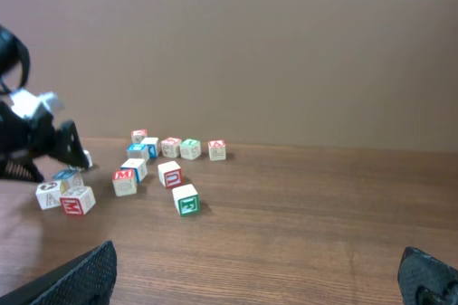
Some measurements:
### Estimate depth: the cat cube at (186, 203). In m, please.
It's roughly 0.411 meters from the lens.

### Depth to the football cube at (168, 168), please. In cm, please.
47.9 centimeters or so.

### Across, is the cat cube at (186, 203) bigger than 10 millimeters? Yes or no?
Yes.

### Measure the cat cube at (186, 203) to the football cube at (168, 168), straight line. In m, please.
The distance is about 0.093 meters.

